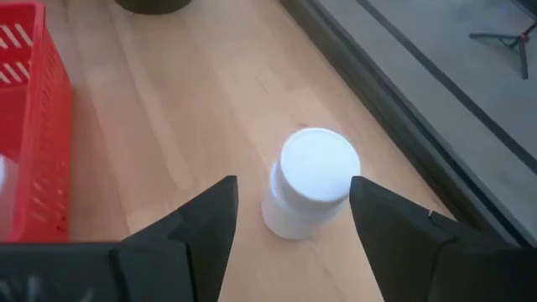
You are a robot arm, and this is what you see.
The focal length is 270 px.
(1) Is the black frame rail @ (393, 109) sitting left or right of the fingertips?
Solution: Right.
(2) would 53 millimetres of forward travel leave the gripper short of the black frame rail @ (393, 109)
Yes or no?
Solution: Yes.
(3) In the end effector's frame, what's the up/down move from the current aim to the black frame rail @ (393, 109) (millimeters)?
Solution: Up by 13 millimetres.
